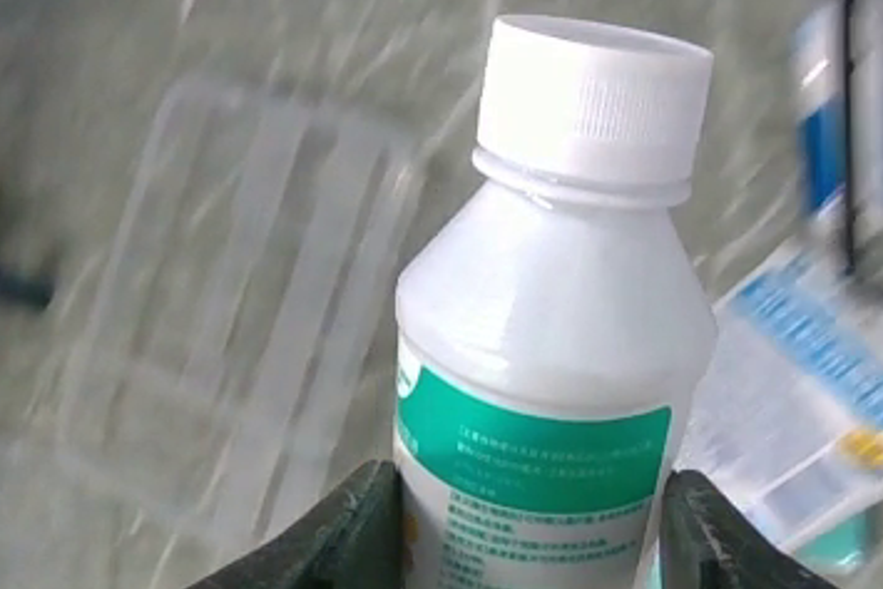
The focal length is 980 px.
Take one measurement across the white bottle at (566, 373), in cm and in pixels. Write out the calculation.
True span ≈ 4.1 cm
Edge pixels: (398, 372), (702, 374)
Span in pixels = √((702 - 398)² + (374 - 372)²) = 304 px
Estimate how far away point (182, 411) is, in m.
0.49
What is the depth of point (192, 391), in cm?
48.8
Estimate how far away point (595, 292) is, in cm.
12.0
